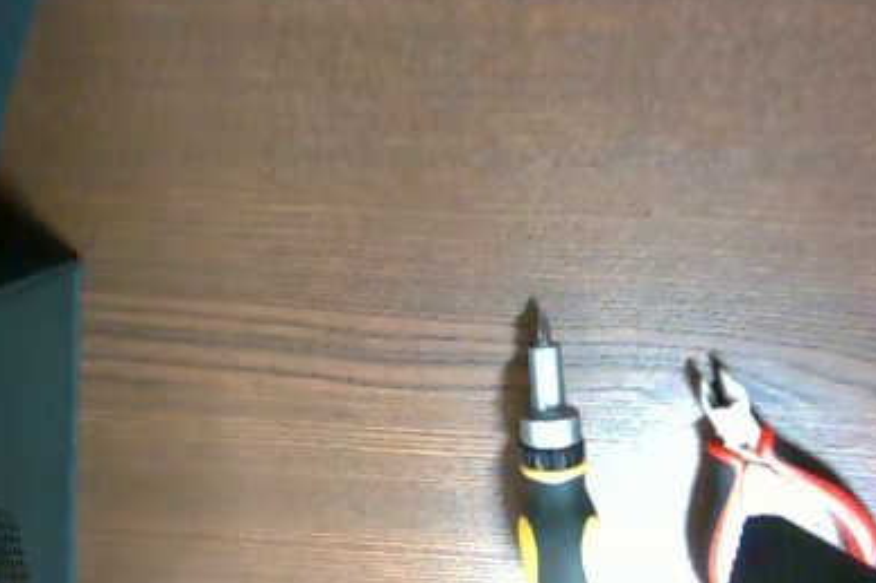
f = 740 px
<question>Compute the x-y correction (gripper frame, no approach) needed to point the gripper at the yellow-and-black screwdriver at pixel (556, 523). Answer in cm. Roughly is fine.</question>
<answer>It's 6 cm right and 12 cm down.</answer>
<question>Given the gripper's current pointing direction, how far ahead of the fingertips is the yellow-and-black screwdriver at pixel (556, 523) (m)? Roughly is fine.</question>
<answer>Around 0.13 m forward.</answer>
